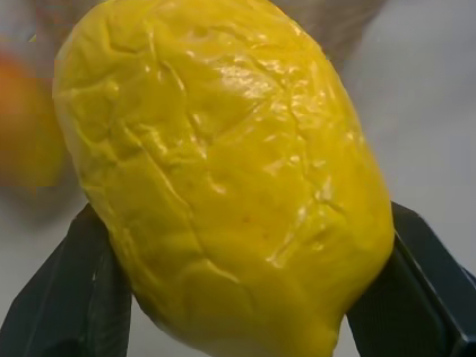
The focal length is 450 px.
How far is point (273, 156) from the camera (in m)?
0.064
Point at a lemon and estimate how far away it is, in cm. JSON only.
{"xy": [224, 163], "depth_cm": 6.4}
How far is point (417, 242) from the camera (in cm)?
7.1
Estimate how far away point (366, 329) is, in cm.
7.8
